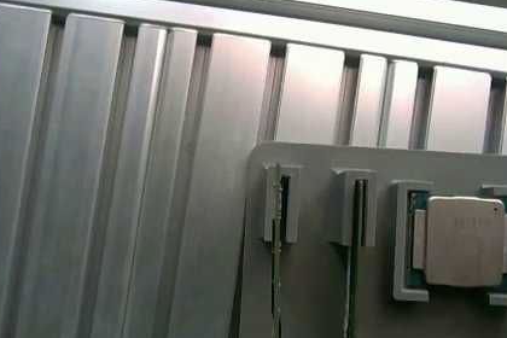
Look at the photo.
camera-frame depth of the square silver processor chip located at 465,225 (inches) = 9
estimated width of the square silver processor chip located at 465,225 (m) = 0.04
